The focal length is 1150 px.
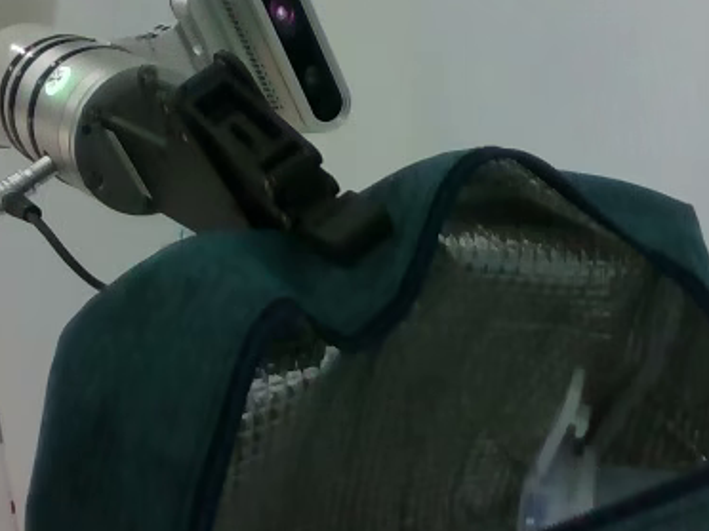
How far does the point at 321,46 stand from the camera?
521 mm

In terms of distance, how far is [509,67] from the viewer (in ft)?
2.849

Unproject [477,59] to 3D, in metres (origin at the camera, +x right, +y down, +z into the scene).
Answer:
(0.097, -0.162, 0.909)

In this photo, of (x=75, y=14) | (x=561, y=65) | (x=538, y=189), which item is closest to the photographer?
(x=538, y=189)

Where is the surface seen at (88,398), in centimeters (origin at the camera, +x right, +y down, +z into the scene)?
(-6.1, 3.1, 26.5)

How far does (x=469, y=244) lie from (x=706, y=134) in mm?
418

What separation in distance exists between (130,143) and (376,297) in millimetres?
163

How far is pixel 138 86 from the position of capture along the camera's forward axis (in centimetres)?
43.3

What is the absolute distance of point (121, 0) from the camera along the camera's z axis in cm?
137.2

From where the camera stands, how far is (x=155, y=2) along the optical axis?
1.377 metres

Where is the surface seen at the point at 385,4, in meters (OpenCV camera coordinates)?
(0.028, -0.235, 1.037)

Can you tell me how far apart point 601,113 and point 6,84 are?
42.4 centimetres

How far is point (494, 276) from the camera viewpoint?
0.326 metres

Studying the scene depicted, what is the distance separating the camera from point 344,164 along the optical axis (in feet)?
3.901

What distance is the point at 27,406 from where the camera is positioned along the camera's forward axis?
4.712ft

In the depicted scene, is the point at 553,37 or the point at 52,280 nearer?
the point at 553,37

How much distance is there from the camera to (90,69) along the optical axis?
0.454m

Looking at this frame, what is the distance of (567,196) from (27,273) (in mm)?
1191

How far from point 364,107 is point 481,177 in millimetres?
814

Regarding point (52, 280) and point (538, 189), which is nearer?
point (538, 189)

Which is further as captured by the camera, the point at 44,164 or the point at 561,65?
the point at 561,65

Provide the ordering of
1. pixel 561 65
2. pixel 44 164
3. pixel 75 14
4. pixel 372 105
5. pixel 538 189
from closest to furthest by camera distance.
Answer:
pixel 538 189, pixel 44 164, pixel 561 65, pixel 372 105, pixel 75 14

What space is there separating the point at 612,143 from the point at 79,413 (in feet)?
1.871
